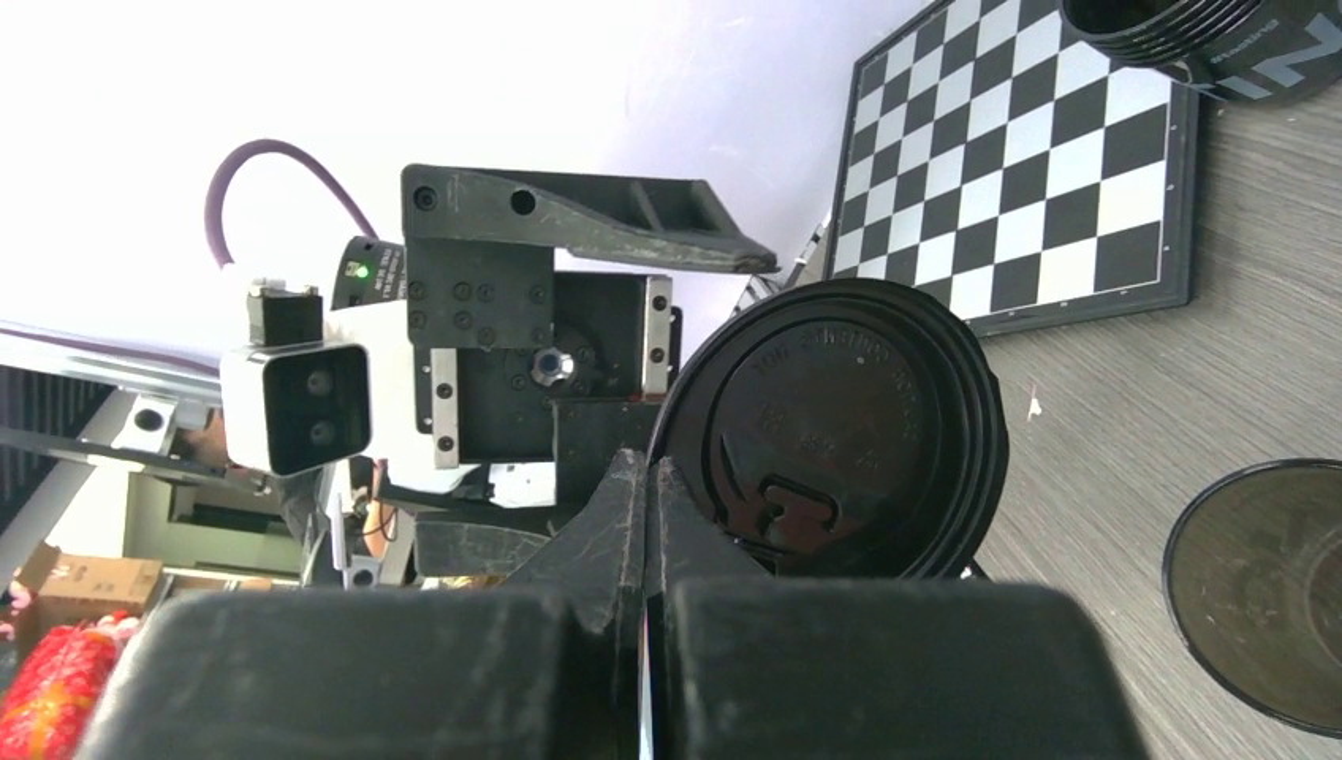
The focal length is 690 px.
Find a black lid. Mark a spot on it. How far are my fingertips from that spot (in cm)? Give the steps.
Where the fingertips would meet: pixel (648, 472), depth ≈ 14.9 cm
Black lid: pixel (831, 431), depth ≈ 15.4 cm
Forward = object depth - fingertip depth = 15.4 - 14.9 = 0.5 cm
Right of the fingertips ≈ 4.1 cm
Down from the fingertips ≈ -0.8 cm
Distance = √(forward² + right² + down²) = √(0.5² + 4.1² + (-0.8)²) = 4.2 cm
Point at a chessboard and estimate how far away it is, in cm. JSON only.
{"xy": [1013, 198], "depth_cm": 46.1}
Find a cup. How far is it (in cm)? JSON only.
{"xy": [1251, 51], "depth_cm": 30.1}
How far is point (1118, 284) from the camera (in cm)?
38.2
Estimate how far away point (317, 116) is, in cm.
60.8
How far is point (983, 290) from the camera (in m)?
0.467
